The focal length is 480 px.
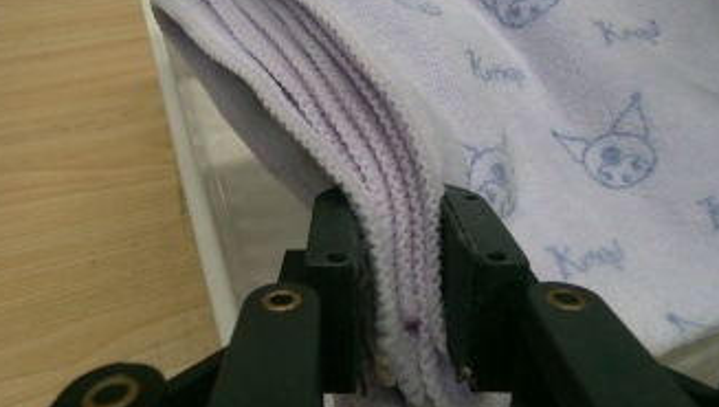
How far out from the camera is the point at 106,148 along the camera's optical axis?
25.8 centimetres

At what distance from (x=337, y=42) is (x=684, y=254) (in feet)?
0.362

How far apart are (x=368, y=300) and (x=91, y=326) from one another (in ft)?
0.528

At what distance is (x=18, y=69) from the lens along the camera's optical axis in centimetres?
29.1

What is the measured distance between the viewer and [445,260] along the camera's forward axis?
9.1 cm

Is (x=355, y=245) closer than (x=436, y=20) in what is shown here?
Yes

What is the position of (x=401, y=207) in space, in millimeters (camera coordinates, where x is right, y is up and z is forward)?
(8, -1, 94)

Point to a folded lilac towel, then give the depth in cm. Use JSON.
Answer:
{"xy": [583, 75], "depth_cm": 15.1}

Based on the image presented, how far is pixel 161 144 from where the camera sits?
263mm

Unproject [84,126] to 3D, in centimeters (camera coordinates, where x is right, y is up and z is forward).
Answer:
(-15.7, 4.4, 26.7)

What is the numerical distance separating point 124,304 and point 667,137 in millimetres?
216

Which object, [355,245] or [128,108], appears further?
[128,108]

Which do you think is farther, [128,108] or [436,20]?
[128,108]

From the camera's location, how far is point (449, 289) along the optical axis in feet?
0.291

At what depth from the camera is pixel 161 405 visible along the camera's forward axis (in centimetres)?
5.6

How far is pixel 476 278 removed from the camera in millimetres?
77

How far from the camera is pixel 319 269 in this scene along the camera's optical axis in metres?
0.075

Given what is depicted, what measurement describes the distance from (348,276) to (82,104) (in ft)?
0.880
